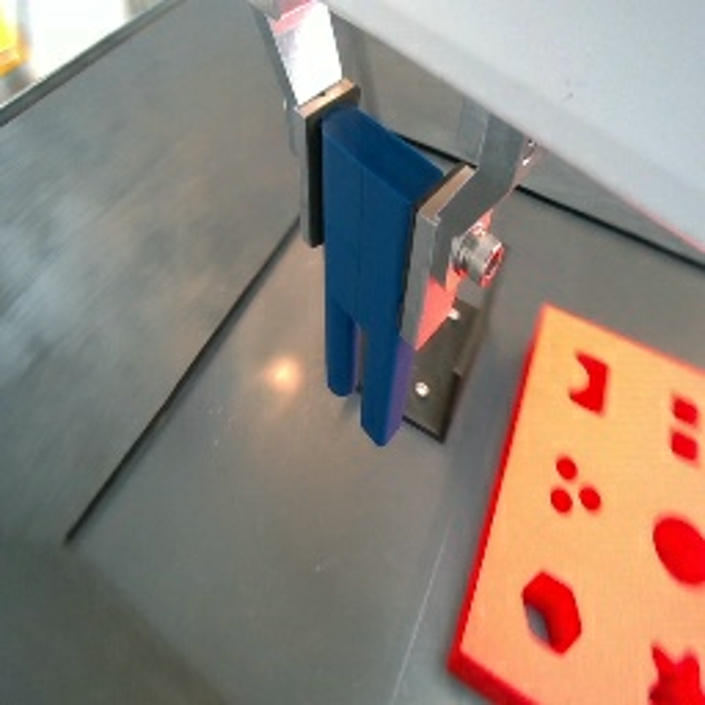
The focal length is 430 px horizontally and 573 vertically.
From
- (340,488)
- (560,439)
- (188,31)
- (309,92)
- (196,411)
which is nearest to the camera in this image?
(309,92)

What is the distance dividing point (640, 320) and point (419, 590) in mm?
306

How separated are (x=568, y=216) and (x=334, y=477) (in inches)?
14.33

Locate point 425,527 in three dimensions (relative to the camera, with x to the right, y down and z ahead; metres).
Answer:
(0.063, 0.100, 0.333)

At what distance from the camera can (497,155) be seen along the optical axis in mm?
94

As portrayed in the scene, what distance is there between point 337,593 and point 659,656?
0.20 m

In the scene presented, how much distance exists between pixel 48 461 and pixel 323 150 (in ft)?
1.01

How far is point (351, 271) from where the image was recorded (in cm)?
14.3

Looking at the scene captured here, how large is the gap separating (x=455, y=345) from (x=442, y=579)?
0.16 meters

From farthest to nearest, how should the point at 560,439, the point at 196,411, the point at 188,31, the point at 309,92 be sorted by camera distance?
the point at 188,31
the point at 196,411
the point at 560,439
the point at 309,92

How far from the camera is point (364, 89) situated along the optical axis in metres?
0.58

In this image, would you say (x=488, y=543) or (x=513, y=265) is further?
(x=513, y=265)

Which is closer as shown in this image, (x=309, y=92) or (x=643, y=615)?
(x=309, y=92)

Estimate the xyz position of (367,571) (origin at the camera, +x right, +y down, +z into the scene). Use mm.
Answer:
(17, 120, 318)

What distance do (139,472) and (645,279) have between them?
20.27 inches

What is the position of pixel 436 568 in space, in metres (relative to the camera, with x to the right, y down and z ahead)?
(0.068, 0.119, 0.318)

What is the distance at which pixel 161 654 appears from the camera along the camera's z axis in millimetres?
282

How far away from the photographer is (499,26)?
2.74 inches

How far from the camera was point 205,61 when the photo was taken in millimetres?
435

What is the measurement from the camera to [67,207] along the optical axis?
34.8 cm

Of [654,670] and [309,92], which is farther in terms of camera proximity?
[654,670]

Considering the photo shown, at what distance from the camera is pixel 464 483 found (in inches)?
13.72

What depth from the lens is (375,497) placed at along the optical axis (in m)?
0.34
